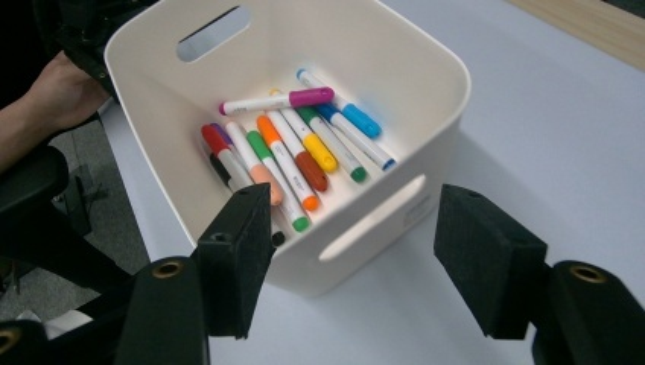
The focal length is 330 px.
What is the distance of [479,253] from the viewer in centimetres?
7.9

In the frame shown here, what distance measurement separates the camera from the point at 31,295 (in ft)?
3.844

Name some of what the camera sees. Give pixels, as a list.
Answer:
- bin (457, 92)

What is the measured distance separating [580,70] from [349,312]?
0.331 meters

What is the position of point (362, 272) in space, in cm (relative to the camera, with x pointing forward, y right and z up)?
(28.9, 3.5, -7.9)

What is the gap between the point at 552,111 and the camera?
0.318m

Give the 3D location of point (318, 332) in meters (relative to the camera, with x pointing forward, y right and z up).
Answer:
(0.275, -0.003, -0.125)

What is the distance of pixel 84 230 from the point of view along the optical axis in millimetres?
1220

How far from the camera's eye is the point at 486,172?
0.306m

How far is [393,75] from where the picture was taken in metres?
0.271

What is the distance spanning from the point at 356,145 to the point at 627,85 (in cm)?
26.3

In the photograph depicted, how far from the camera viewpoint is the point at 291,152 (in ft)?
1.118

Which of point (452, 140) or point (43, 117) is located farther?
point (43, 117)

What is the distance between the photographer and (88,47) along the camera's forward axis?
35.8cm

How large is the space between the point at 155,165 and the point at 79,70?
0.277 metres

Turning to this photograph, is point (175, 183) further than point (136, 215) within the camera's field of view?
No

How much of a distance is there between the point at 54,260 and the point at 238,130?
37.0 cm

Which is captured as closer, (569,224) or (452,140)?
(452,140)
